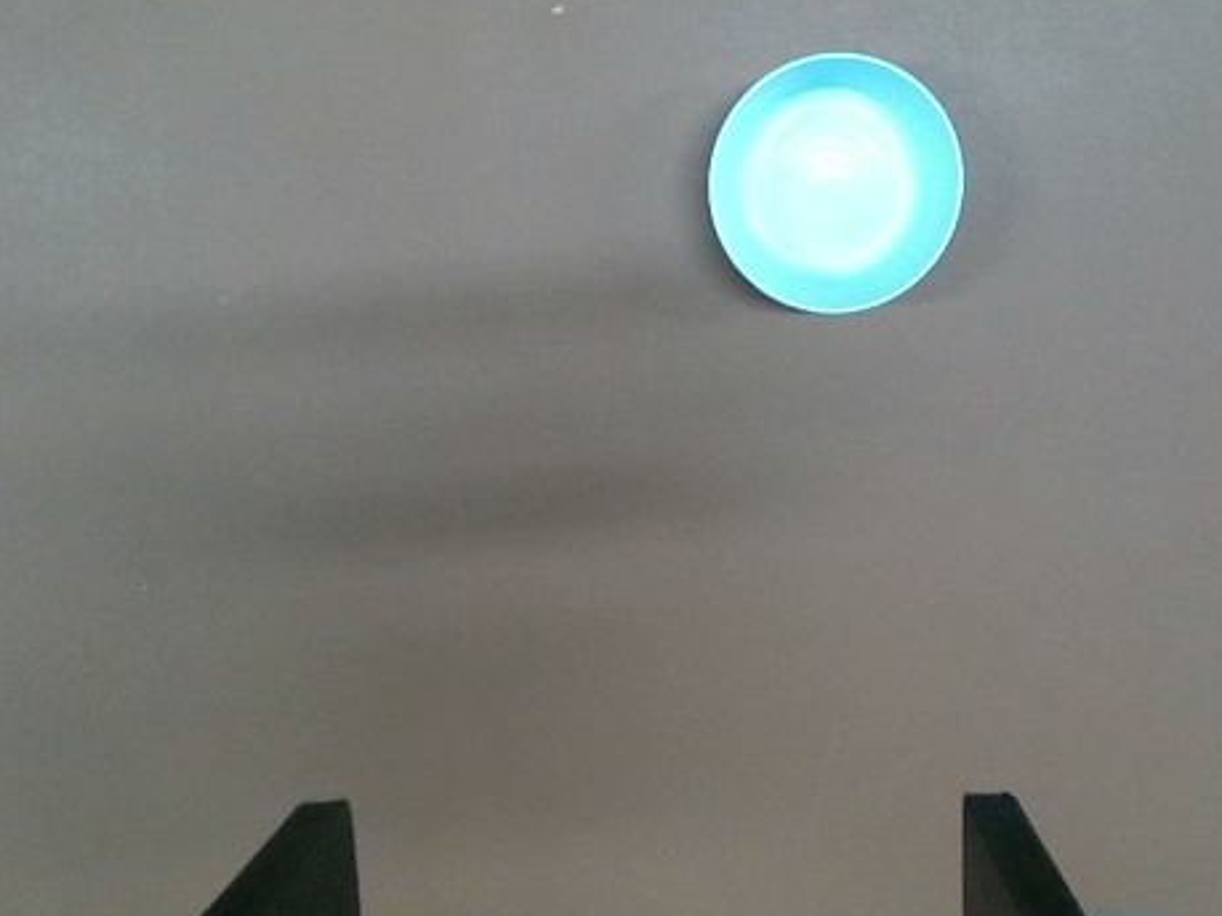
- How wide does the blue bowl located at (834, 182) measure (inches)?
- ~5.0 in
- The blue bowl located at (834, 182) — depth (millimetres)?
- ~523 mm
